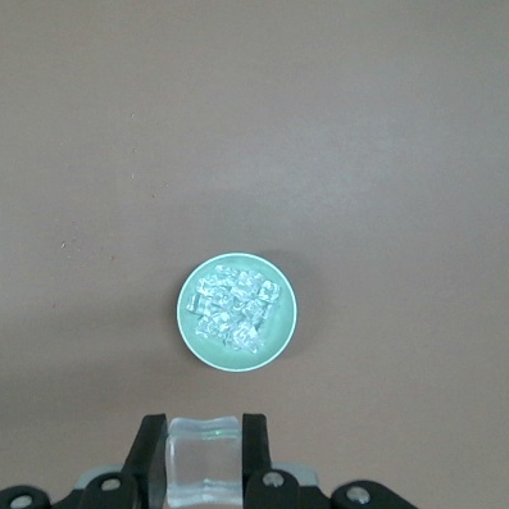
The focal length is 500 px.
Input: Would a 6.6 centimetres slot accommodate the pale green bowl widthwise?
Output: no
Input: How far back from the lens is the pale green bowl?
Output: 58.1 centimetres
